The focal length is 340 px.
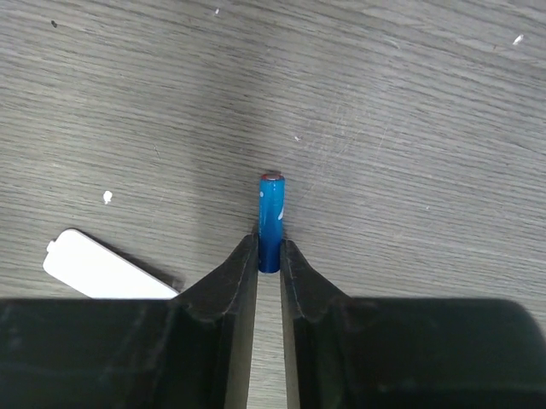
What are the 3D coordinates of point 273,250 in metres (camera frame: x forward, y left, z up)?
(0.141, 0.000, -0.020)

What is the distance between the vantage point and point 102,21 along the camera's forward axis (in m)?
0.112

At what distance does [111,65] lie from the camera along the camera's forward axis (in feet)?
0.385

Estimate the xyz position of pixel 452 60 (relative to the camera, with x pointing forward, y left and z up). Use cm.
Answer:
(12.6, -6.8, 5.5)

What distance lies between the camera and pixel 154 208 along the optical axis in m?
0.142

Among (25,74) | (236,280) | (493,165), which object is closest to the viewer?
(236,280)

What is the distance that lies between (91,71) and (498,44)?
0.493 ft

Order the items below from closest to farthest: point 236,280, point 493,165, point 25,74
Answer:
point 236,280 < point 25,74 < point 493,165

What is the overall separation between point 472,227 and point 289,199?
9.0 cm

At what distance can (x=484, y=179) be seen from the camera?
14.8 centimetres

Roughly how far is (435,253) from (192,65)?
139mm

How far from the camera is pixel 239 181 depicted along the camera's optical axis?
0.139 metres

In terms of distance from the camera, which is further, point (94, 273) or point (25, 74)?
point (94, 273)

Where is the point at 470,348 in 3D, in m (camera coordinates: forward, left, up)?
(0.031, -0.018, -0.014)

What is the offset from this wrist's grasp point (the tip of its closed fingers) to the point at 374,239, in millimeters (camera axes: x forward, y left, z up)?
(8, -50, 2)

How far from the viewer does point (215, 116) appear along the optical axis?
0.419 feet

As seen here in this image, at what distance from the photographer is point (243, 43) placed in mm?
118

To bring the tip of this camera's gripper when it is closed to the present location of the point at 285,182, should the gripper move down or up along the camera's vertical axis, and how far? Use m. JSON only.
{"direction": "up", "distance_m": 0.027}

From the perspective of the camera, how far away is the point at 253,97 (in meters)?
0.126

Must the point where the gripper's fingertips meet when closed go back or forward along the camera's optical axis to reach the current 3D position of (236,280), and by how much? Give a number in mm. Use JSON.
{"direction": "back", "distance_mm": 56}

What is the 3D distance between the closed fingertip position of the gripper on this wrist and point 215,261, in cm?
2.6

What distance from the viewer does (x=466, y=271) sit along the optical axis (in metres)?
0.170

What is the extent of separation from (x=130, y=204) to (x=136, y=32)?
6.6 cm

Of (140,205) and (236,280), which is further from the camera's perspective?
(140,205)

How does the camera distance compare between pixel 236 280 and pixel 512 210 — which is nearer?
pixel 236 280

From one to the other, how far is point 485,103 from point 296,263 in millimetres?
102

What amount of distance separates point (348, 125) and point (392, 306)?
0.109 metres
